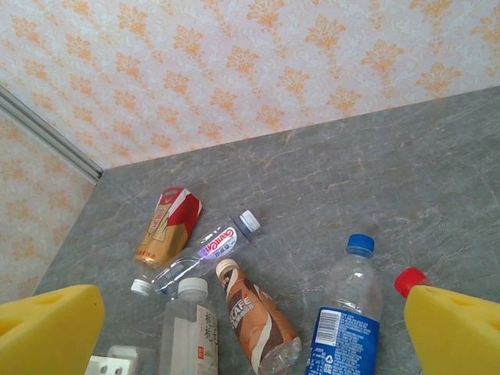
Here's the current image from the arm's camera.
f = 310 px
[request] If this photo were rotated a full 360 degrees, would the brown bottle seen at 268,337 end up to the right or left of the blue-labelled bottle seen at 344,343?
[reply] left
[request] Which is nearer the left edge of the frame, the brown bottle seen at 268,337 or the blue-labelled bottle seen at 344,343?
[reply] the brown bottle
